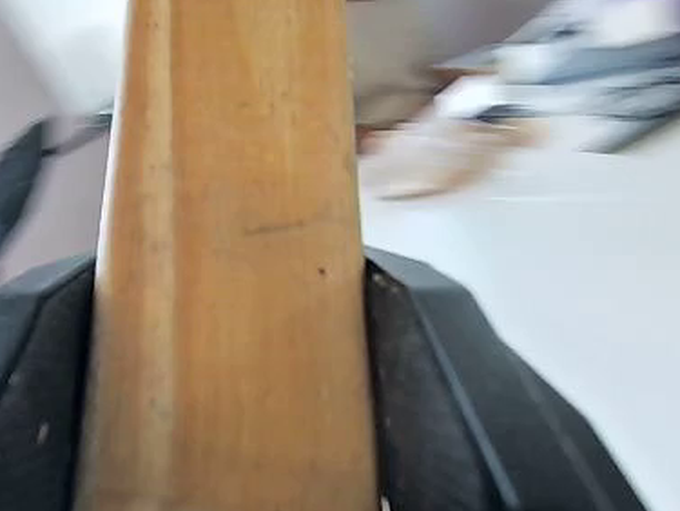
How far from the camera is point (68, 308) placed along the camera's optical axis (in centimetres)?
7.2

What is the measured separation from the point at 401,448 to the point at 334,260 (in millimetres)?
28

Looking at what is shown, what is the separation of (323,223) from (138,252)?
0.095 feet

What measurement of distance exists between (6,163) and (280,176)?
0.160 m

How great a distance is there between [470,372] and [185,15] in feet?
0.238

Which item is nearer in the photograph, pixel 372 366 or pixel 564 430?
pixel 564 430

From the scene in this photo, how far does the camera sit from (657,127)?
63.6 cm

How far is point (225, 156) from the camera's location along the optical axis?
0.283 ft

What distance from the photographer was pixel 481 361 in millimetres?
67

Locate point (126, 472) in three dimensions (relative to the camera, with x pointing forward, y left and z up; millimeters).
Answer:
(72, 29, -29)

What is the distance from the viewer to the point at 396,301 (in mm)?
77

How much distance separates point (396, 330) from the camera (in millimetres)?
77

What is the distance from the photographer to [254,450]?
7.5 centimetres

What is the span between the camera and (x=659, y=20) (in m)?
0.784

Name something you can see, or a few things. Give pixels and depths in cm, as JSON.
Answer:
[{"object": "raised leg", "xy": [222, 127], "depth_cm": 8.7}]

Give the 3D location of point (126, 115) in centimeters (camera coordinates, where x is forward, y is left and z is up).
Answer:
(8.6, 3.5, 2.3)
